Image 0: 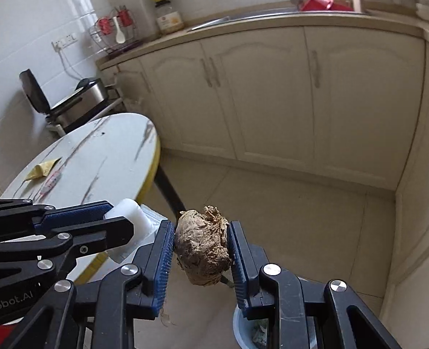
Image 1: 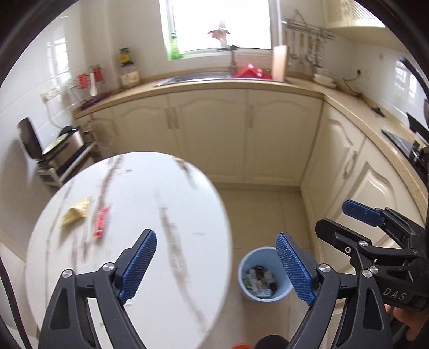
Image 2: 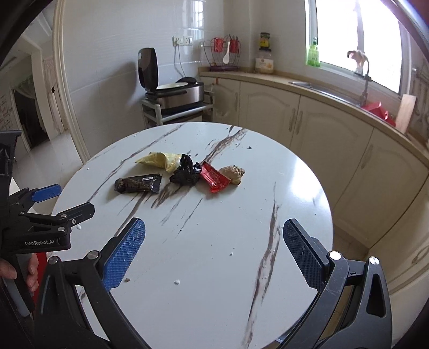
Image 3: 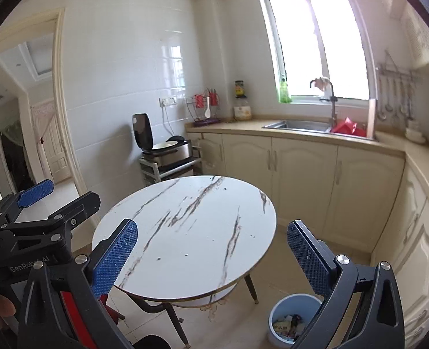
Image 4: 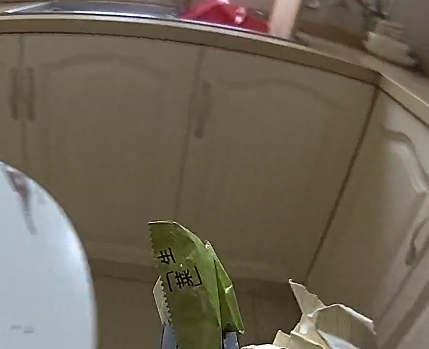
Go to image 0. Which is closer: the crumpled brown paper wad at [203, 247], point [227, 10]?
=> The crumpled brown paper wad at [203, 247].
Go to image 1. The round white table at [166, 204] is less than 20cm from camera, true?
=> No.
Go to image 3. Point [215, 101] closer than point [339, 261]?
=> No.
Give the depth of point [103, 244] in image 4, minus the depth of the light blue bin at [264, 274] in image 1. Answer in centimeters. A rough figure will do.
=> 40cm.
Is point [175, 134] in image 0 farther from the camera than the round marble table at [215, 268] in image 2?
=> Yes.
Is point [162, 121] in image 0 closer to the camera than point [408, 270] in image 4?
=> No.
